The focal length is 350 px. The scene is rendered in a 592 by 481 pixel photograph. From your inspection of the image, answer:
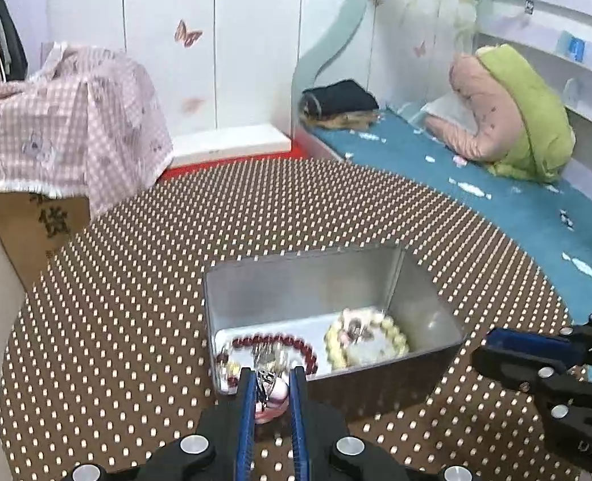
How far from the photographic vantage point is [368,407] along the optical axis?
0.647 ft

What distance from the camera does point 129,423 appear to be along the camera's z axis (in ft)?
0.643

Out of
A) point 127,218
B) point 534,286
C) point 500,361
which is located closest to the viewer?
point 500,361

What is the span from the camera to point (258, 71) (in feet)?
5.218

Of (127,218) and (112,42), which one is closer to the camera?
(127,218)

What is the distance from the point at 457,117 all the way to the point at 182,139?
129.7 centimetres

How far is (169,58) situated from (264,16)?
1.578ft

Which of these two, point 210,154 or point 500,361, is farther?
point 210,154

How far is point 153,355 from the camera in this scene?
245 mm

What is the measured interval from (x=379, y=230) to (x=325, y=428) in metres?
0.330

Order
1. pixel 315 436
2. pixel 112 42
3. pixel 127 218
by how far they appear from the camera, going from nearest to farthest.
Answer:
pixel 315 436 → pixel 127 218 → pixel 112 42

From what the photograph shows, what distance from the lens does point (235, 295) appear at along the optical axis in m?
0.242

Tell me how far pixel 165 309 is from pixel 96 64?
123.3 cm

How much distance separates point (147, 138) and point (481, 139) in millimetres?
1395

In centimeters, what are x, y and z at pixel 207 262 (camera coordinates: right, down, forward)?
(-8.7, 2.1, 33.9)

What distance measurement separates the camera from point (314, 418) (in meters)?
0.086

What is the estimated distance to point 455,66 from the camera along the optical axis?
145.3 centimetres

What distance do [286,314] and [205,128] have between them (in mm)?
1590

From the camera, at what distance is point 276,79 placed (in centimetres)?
164.2

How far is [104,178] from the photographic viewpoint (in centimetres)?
83.5

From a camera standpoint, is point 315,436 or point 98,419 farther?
point 98,419

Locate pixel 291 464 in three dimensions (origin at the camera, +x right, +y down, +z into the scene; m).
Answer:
(-0.001, 0.136, 0.184)

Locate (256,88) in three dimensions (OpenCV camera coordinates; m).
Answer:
(-0.186, -0.765, 1.639)
